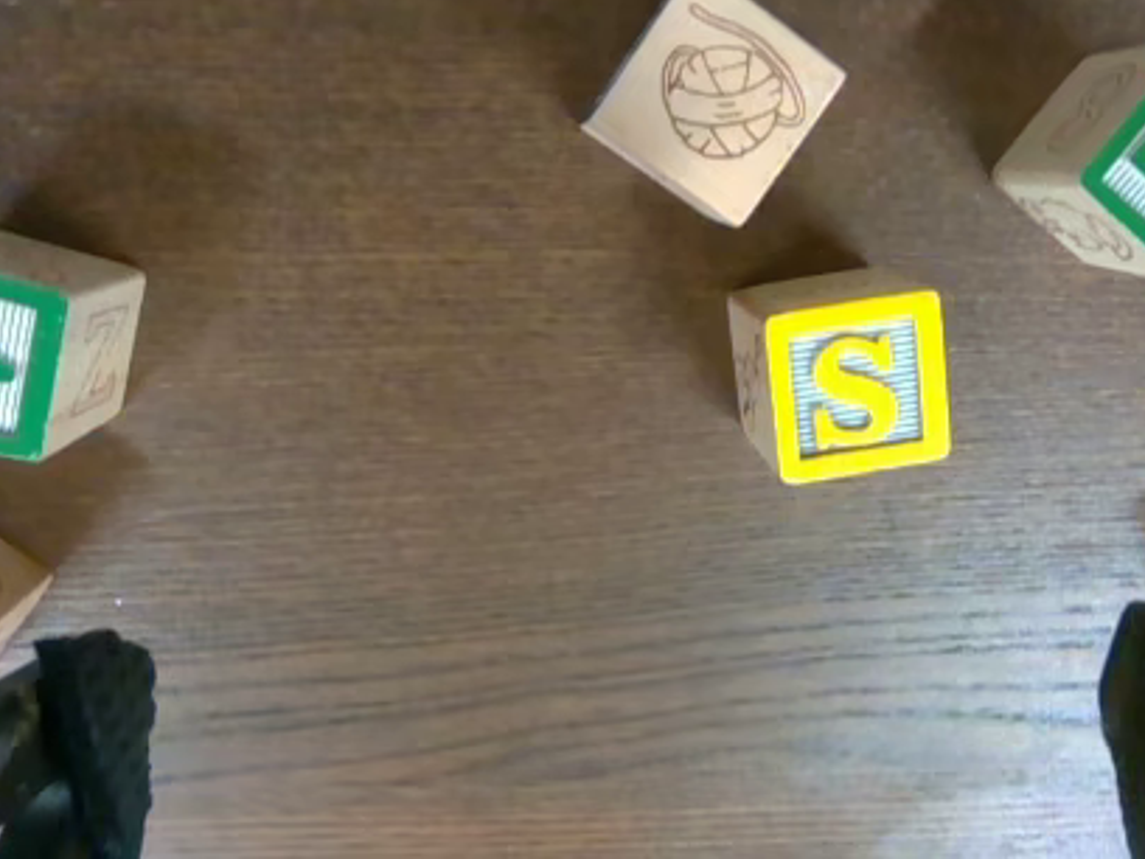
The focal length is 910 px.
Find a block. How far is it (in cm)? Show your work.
Position in the image: (719, 96)
Edges: (658, 180), (771, 18)
Apparent size = √((771 − 658)² + (180 − 18)²) = 198 px
Actual size ≈ 3.1 cm
Depth = focal length × actual size / apparent size = 910 × 3.1 / 198 = 14.2 cm
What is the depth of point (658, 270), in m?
0.18
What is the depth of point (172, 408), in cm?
18.1
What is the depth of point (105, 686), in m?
0.09
